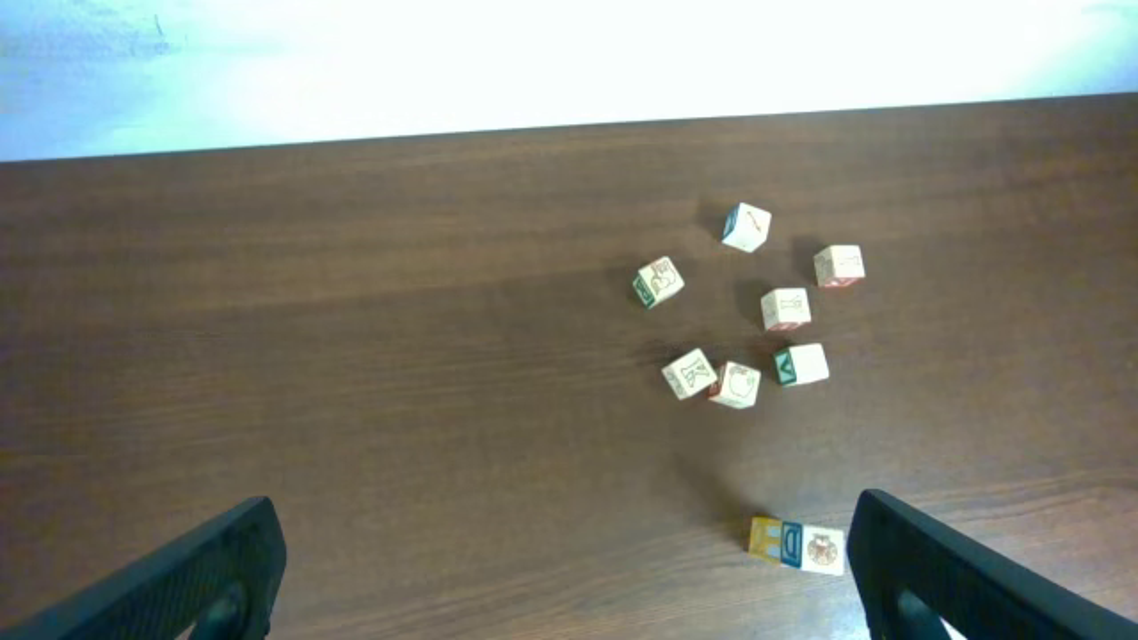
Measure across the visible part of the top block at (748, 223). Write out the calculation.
Physical span ≈ 4.0 cm
Edges: (740, 249), (754, 207)
Span in the image = √((754 − 740)² + (249 − 207)²) = 44 px
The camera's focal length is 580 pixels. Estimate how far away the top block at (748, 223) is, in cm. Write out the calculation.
Depth = focal length × physical span ÷ span in the image = 580 × 4.0 ÷ 44 = 52.7 cm
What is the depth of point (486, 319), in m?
0.497
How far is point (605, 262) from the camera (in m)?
0.526
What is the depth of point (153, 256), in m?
0.471
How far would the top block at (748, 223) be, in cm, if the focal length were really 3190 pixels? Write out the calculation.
Depth = focal length × physical span ÷ span in the image = 3190 × 4.0 ÷ 44 = 290.0 cm
